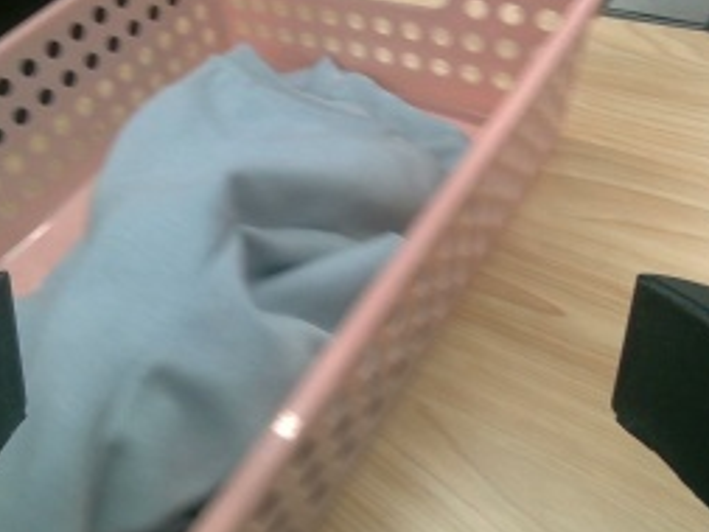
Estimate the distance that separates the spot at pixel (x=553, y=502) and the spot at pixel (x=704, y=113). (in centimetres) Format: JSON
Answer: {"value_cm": 18.5}
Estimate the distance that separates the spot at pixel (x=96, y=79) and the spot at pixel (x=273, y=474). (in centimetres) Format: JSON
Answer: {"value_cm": 23.6}
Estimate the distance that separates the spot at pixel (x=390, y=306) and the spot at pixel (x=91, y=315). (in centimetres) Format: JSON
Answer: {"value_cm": 6.4}
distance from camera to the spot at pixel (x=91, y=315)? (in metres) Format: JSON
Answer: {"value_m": 0.121}
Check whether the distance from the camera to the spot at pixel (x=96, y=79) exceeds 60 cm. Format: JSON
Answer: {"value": false}
